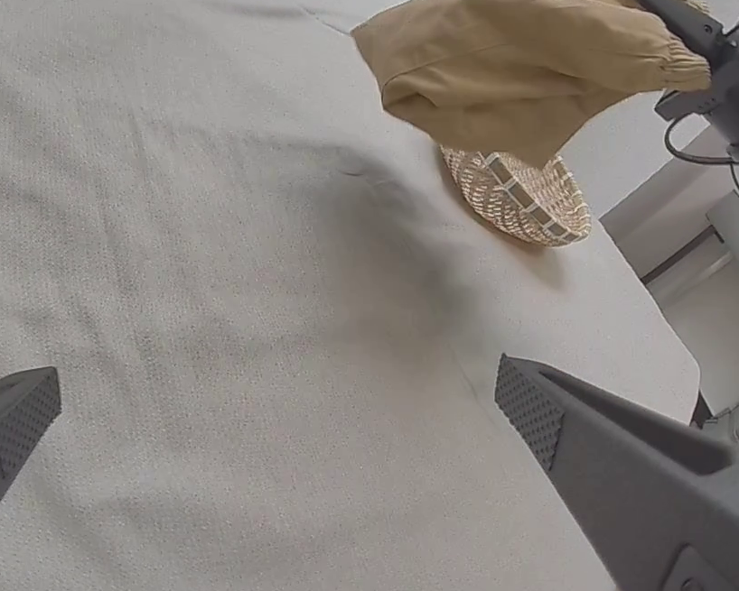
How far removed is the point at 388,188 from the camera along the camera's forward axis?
1.520ft

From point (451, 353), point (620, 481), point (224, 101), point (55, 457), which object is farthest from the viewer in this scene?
point (451, 353)

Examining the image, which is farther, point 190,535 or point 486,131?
point 486,131

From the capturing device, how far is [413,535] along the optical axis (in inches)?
11.26

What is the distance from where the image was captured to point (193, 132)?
0.312 meters

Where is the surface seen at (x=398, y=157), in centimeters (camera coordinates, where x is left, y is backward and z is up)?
(-3.6, -51.5, 15.2)

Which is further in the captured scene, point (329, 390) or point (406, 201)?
point (406, 201)

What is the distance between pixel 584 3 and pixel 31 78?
35.5 centimetres

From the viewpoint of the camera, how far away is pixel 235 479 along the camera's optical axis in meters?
0.228

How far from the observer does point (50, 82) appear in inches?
9.26

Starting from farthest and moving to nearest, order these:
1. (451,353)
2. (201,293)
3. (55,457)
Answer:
1. (451,353)
2. (201,293)
3. (55,457)

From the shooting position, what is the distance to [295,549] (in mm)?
233

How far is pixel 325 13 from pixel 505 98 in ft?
1.602

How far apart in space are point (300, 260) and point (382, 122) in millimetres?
280

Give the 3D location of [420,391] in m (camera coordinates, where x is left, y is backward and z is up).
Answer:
(-0.037, -0.353, -0.069)

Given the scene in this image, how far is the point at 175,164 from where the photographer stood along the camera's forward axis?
28.7 centimetres

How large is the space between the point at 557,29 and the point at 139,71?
29.8cm

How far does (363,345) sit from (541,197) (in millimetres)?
503

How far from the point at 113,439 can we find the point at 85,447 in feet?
0.043

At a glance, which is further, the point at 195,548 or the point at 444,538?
the point at 444,538

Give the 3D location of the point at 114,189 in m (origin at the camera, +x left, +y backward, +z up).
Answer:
(0.150, -0.245, 0.056)

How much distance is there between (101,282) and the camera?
0.219 m

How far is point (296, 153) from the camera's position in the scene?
38.8cm
